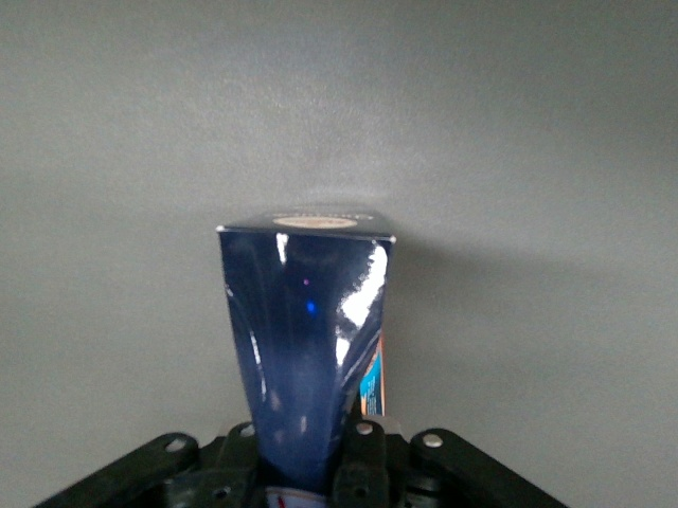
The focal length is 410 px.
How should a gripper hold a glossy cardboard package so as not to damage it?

Gently, without crushing its sides

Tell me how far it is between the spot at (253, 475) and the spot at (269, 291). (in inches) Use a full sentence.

The Euclidean distance from the spot at (253, 475) to the spot at (269, 291) measures 1.7 inches.

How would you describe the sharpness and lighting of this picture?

It is somewhat soft and grainy, with dim, uneven lighting and bright glare on the glossy surface.

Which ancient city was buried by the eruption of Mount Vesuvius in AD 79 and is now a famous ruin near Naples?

The city was Pompeii.

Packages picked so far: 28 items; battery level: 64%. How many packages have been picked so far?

So far, 28 items have been picked.

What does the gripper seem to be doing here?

It seems to be grasping or holding a shiny dark blue package.

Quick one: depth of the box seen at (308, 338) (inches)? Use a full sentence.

From where the picture was taken, the box seen at (308, 338) is about 3.8 inches away.

